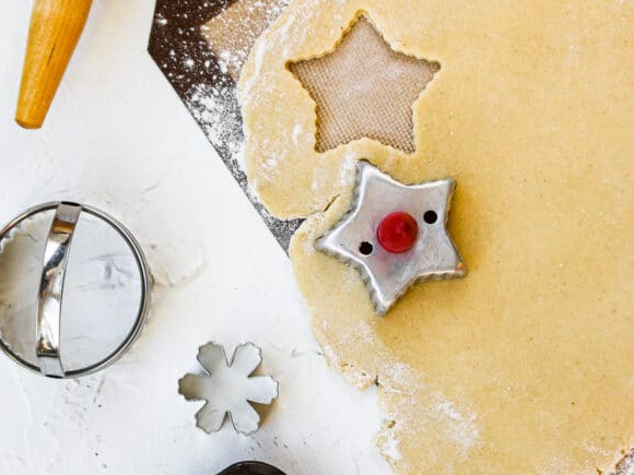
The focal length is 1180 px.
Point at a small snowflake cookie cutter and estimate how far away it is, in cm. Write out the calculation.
Position in the image: (227, 388)
Opposite edges: (212, 341), (239, 432)
Size in the image = sqrt((239 - 212)^2 + (432 - 341)^2) = 95 px
True size: about 4.1 cm
Depth = focal length * true size / size in the image = 1180 * 4.1 / 95 = 50.9 cm
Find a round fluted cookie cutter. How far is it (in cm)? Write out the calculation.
Position in the image: (56, 288)
Opposite edges: (54, 378), (65, 201)
Size in the image = sqrt((65 - 54)^2 + (378 - 201)^2) = 177 px
True size: about 7.0 cm
Depth = focal length * true size / size in the image = 1180 * 7.0 / 177 = 46.7 cm
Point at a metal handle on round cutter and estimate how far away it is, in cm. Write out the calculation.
Position in the image: (54, 288)
Opposite edges: (44, 373), (65, 201)
Size in the image = sqrt((65 - 44)^2 + (373 - 201)^2) = 173 px
True size: about 6.7 cm
Depth = focal length * true size / size in the image = 1180 * 6.7 / 173 = 45.7 cm
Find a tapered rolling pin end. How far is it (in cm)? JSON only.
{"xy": [62, 3], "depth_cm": 47.4}
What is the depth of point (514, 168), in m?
0.495
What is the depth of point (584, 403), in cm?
49.5
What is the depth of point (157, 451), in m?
0.508
